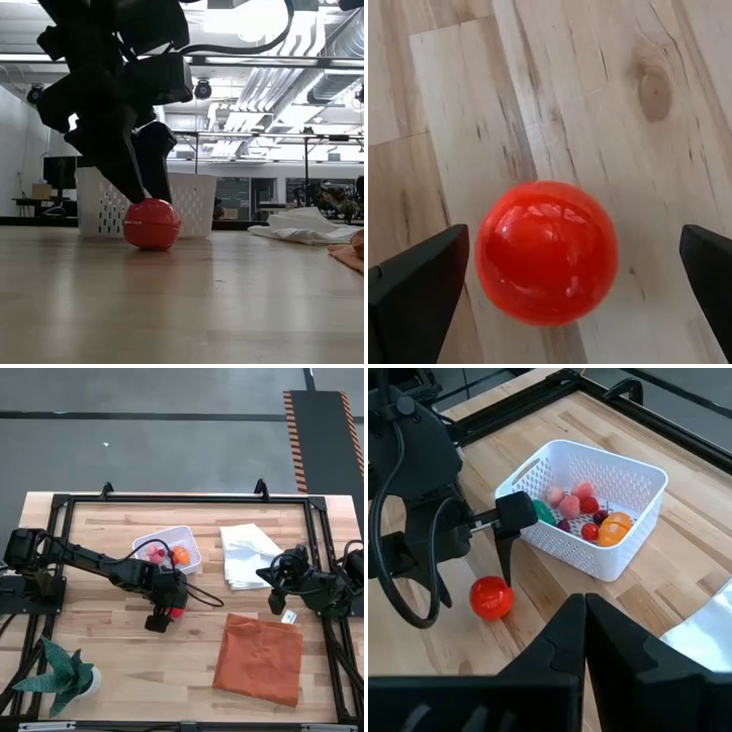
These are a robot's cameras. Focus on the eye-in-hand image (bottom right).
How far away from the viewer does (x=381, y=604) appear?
473 millimetres

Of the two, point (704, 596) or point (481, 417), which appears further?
point (481, 417)

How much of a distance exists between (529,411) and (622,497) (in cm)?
37.1

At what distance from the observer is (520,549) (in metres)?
0.488

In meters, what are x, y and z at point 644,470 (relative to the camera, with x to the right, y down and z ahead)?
(0.124, -0.104, 0.427)

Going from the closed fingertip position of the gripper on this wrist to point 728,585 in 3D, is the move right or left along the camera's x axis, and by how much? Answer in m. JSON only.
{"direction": "right", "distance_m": 0.196}

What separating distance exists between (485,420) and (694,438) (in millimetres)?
432

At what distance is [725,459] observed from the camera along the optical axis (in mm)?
506

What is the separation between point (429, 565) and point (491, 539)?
210 millimetres

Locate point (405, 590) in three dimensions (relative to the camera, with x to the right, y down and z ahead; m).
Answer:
(-0.212, 0.058, 0.483)

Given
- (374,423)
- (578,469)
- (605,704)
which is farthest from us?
(578,469)

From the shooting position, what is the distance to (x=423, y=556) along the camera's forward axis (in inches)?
12.13

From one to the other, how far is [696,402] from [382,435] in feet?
8.054

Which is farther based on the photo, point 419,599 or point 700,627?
point 419,599

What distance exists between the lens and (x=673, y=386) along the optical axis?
7.854 ft

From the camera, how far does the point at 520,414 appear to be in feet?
2.353

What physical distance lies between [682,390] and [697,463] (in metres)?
2.185

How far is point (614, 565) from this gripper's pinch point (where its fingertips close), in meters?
0.288

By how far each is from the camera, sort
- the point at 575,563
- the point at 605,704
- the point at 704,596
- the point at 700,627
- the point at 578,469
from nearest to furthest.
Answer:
the point at 605,704 < the point at 700,627 < the point at 704,596 < the point at 575,563 < the point at 578,469

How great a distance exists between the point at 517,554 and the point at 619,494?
0.567 feet

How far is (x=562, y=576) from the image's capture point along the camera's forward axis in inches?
17.54

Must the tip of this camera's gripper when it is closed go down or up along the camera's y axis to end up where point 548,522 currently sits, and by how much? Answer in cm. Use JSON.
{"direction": "up", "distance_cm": 5.8}

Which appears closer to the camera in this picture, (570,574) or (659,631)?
(659,631)

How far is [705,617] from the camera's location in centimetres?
36.0

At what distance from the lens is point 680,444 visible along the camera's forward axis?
566 millimetres

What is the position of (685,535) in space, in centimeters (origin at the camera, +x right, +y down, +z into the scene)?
(18.8, -2.0, 45.1)

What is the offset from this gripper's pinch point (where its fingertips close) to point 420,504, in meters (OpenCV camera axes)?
(-0.135, -0.061, 0.201)
